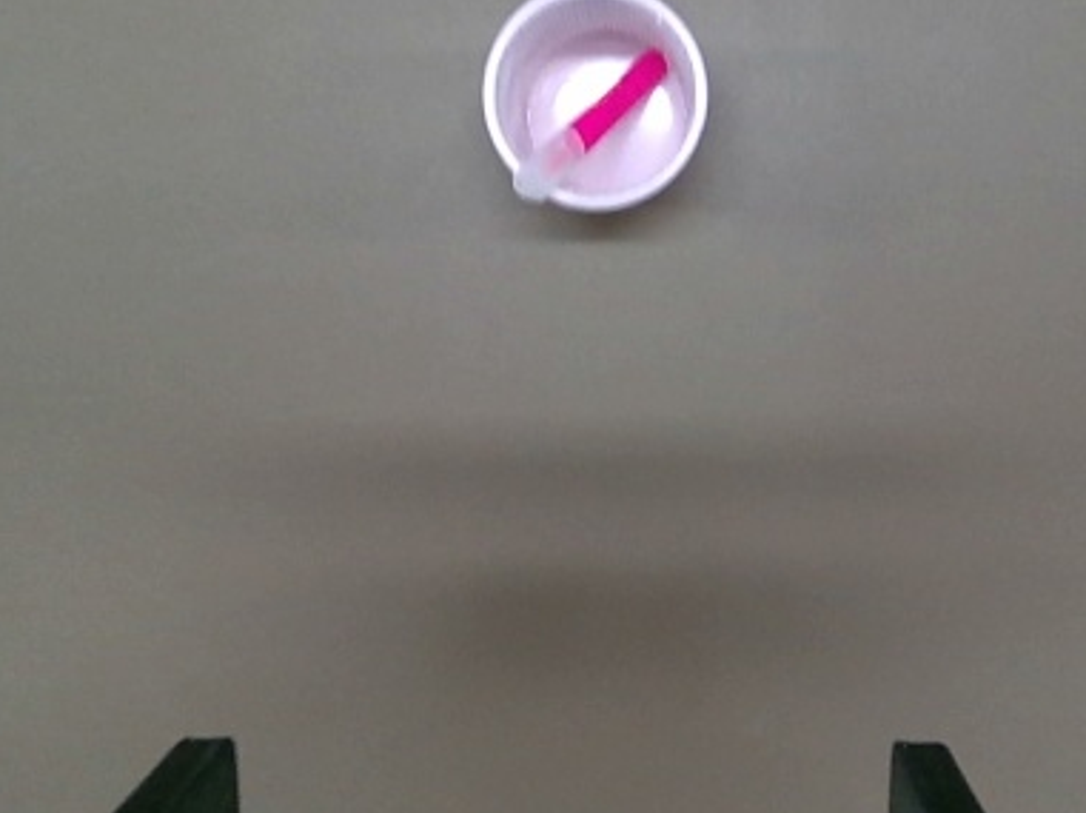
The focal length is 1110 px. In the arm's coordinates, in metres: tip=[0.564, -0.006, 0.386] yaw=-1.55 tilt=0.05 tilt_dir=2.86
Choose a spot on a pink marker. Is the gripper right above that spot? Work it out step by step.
Pink marker: pixel (545, 166)
Where the gripper would land: (631, 365)
Gap right in the image ≈ -0.028 m
Gap up in the image ≈ 0.096 m
Image right, in the arm's axes = (cos(yaw), sin(yaw)) = (cos(-1.55), sin(-1.55)) = (0.021, -1.000)
Image up, in the arm's axes = (-sin(yaw), cos(yaw)) = (1.000, 0.021)
Move = gap right × image right + gap up × image up = -0.028 × (0.021, -1.000) + 0.096 × (1.000, 0.021) = (0.095, 0.030) m
New position = tip + move = (0.564, -0.006) + (0.095, 0.030) = (0.659, 0.024) m
Length of the move = √(0.095² + 0.030²) = 0.100 m
Lined up (within 0.02 m)? 0.100 ≥ 0.02, so no
